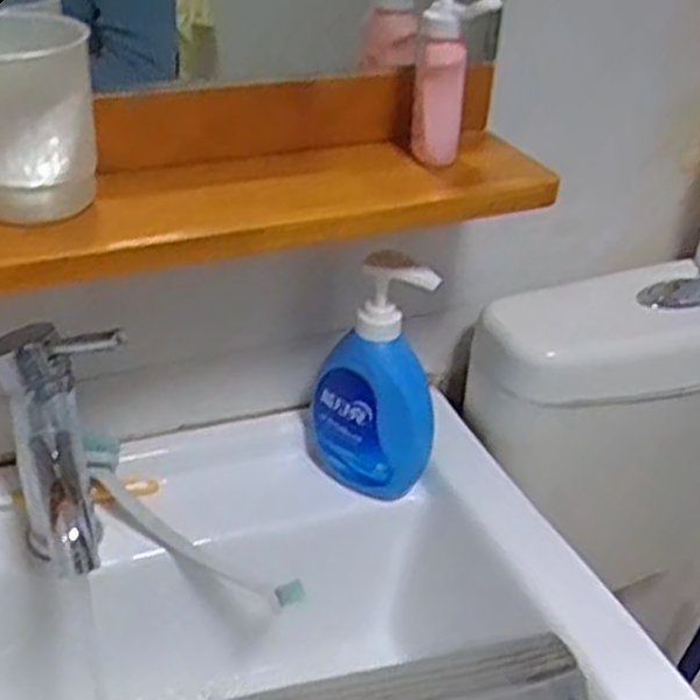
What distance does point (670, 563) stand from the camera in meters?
1.53

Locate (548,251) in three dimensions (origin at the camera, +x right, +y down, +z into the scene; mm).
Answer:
(166, -82, 750)

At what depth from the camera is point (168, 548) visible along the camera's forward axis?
70.1 centimetres

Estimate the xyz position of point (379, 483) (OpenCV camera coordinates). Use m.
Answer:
(0.025, 0.112, 0.752)

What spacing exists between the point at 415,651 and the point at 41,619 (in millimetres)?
310

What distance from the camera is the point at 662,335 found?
0.81 m

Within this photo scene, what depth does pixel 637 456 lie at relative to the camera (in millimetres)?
1381

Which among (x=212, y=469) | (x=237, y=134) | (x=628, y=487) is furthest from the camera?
(x=628, y=487)

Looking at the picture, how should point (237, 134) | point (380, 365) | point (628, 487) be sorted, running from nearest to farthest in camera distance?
point (237, 134) → point (380, 365) → point (628, 487)

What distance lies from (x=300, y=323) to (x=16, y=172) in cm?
31.7

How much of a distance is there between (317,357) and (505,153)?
246mm

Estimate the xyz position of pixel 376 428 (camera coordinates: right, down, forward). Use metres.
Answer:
(0.022, 0.064, 0.726)

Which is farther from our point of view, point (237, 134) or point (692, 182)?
point (692, 182)

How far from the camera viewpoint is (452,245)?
2.557 ft

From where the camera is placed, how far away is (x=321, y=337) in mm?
791

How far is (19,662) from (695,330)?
65.0 cm

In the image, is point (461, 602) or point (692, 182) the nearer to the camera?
point (461, 602)

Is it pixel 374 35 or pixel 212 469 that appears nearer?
pixel 374 35

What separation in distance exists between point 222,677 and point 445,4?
579 mm

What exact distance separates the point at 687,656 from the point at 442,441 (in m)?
0.69

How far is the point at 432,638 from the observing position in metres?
0.75

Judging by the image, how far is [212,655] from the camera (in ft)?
2.56

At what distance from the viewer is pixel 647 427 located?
131.5 centimetres
